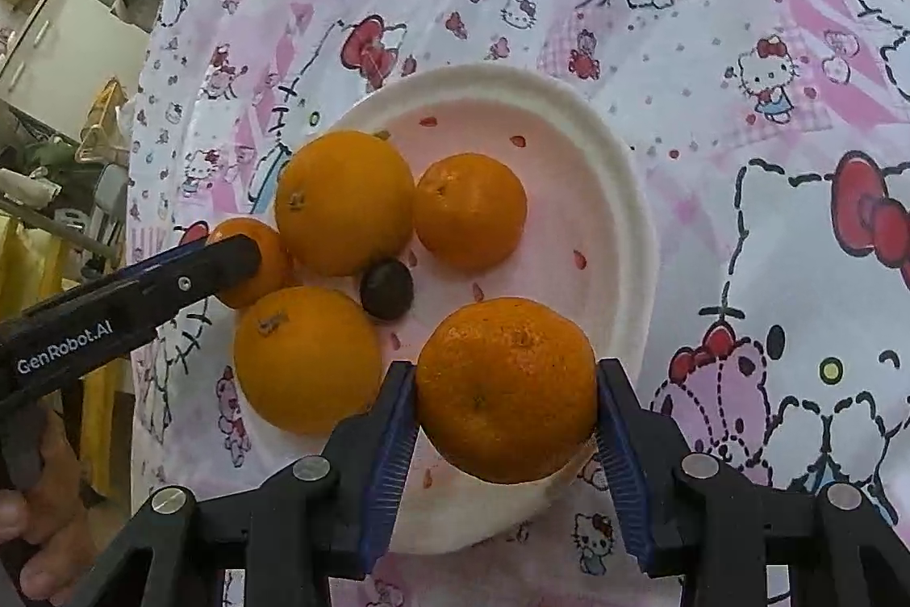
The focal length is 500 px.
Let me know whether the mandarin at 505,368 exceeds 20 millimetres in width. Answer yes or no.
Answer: Yes.
